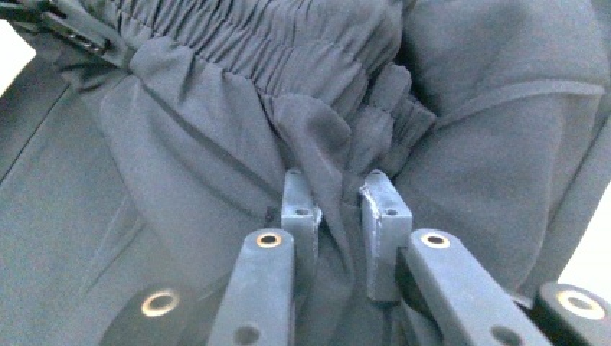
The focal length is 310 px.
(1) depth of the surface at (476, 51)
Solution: 12.3 centimetres
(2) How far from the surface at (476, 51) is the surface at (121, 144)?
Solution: 15.3 centimetres
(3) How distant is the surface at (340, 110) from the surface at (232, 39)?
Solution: 5.3 centimetres
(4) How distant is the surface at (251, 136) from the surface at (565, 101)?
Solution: 11.8 centimetres
